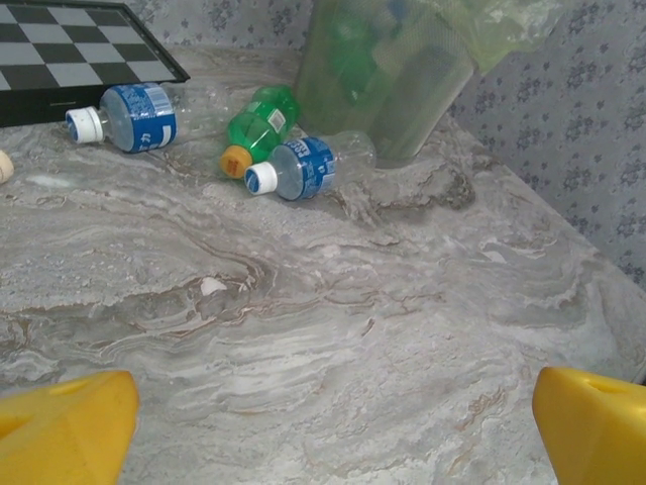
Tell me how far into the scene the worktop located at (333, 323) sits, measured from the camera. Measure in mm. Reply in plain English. The camera is separated from the worktop located at (333, 323) by 363 mm.
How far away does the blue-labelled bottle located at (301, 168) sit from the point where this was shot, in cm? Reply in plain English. The blue-labelled bottle located at (301, 168) appears at a camera distance of 40.6 cm.
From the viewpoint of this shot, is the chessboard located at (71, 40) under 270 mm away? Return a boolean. False
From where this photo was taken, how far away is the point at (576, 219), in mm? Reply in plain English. In camera coordinates, the point at (576, 219) has a depth of 711 mm.
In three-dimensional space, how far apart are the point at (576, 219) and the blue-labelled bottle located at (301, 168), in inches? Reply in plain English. The vector from the point at (576, 219) to the blue-labelled bottle located at (301, 168) has a length of 22.4 in.
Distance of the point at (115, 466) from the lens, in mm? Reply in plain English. Along the camera's viewing axis, the point at (115, 466) is 86 mm out.
